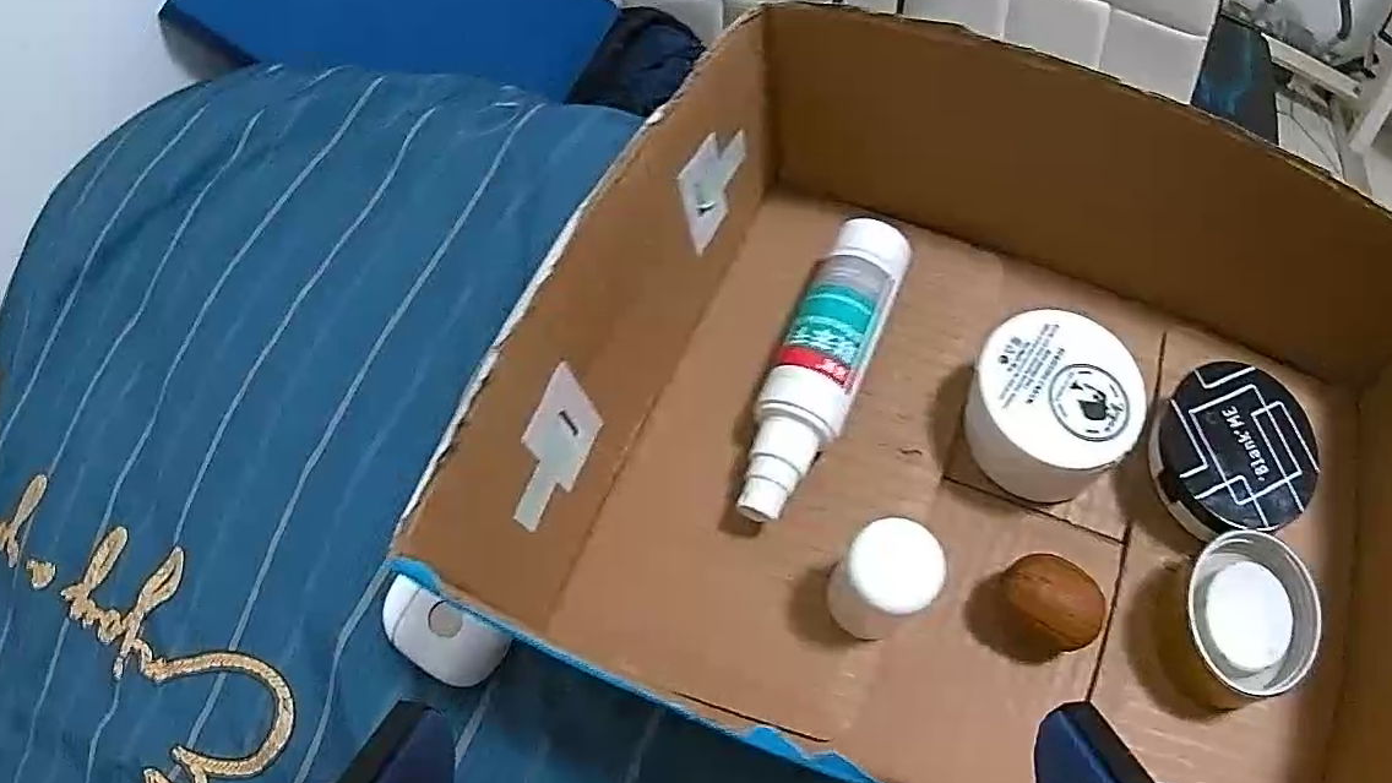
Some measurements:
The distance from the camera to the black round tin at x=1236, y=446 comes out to 25.0 cm.
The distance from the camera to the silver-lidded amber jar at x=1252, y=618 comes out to 22.9 cm.
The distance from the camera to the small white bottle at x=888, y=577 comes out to 23.0 cm.
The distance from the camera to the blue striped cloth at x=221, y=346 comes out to 33.6 cm.
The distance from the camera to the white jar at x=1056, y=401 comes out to 25.8 cm.
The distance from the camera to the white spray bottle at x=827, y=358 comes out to 27.3 cm.
